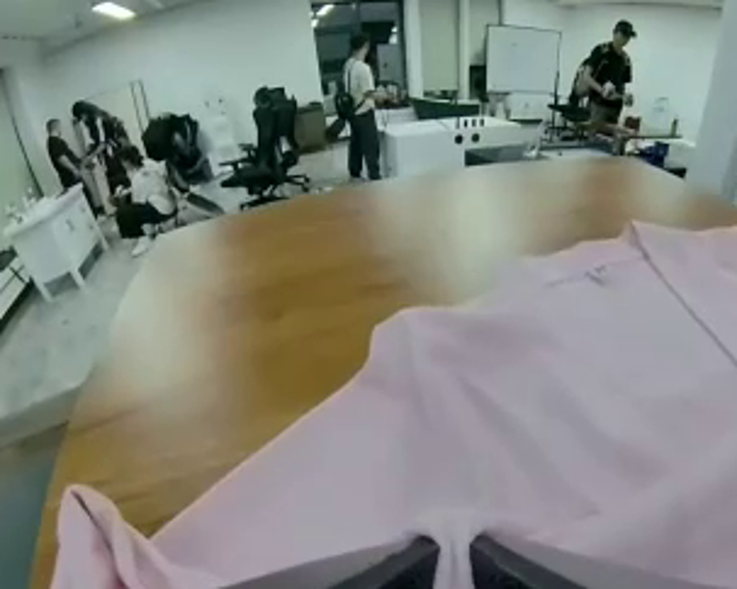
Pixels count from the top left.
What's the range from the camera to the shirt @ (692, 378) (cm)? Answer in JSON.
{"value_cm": 19.9}
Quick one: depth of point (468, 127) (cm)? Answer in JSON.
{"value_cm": 376.0}
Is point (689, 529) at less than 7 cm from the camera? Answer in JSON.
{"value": false}
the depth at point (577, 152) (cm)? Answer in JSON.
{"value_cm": 166.7}
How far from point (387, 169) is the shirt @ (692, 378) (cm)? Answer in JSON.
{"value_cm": 408.3}
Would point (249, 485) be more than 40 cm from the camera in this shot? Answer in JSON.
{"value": false}
